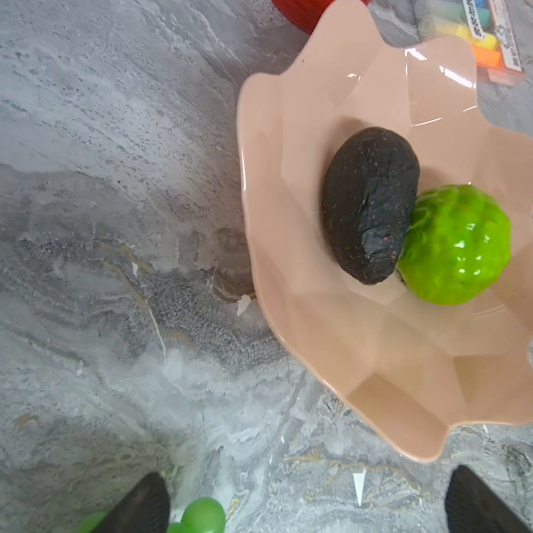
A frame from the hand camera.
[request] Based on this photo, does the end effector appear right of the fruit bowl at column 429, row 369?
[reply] no
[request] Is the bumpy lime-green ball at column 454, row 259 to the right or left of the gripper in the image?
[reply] right
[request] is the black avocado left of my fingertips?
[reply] no
